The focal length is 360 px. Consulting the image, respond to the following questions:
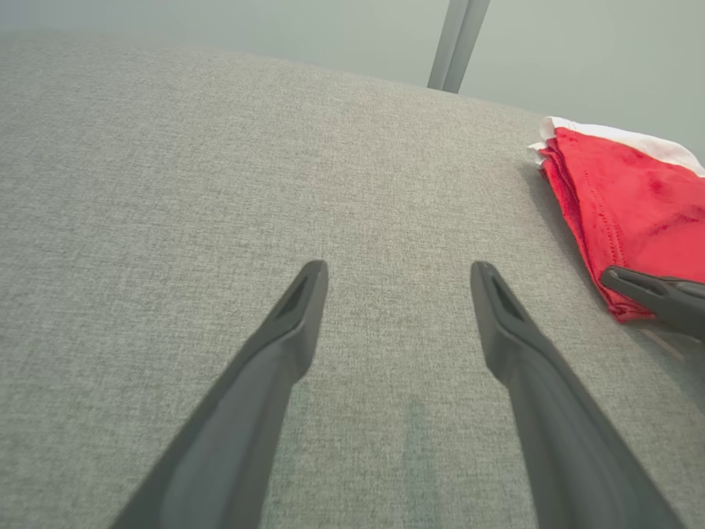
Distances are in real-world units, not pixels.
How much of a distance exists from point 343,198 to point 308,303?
12.5 centimetres

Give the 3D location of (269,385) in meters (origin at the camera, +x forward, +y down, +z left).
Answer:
(0.075, 0.025, 0.017)

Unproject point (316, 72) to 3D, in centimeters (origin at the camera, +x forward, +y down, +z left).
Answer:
(33.8, -18.3, 3.4)

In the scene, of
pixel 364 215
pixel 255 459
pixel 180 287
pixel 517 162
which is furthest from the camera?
pixel 517 162

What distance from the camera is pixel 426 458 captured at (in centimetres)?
12.9

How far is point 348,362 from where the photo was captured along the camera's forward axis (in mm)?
146

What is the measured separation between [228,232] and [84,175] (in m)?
0.083

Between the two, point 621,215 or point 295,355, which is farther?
point 621,215

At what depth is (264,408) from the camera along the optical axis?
7.2 centimetres

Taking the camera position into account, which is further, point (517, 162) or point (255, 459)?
point (517, 162)

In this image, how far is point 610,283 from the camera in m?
0.172

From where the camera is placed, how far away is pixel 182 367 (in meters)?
0.137

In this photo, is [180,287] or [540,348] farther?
[180,287]

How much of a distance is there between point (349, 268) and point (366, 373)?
5.2cm

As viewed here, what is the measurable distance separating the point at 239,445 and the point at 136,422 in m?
0.082

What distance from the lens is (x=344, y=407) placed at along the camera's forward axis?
13.6 centimetres

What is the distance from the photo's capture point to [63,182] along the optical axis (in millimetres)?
185

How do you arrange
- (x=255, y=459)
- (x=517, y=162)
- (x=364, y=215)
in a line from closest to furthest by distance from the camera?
(x=255, y=459) → (x=364, y=215) → (x=517, y=162)

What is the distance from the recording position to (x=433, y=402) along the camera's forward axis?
0.140m

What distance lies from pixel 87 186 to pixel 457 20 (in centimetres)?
61.5

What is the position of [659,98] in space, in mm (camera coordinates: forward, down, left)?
(650, -344, -630)

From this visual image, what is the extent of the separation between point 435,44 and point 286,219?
57.2 cm

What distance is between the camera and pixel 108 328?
0.466ft
